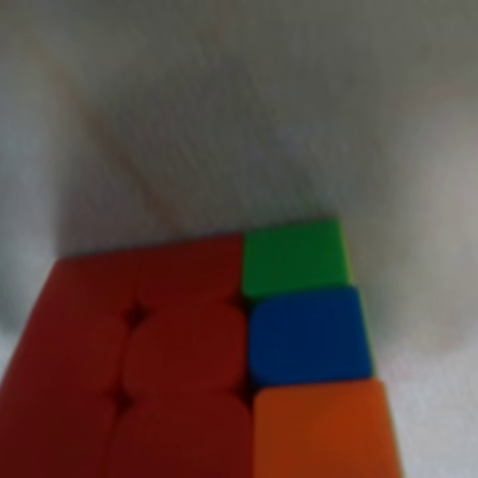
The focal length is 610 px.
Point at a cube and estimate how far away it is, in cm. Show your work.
Position in the image: (307, 336)
Opposite edges: (249, 344), (365, 331)
Size in pixels = √((365 − 249)² + (344 − 331)²) = 117 px
True size ≈ 1.8 cm
Depth = focal length × true size / size in pixels = 610 × 1.8 / 117 = 9.4 cm
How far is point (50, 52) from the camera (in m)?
0.095
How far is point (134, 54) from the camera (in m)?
0.096
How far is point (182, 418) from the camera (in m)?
0.084
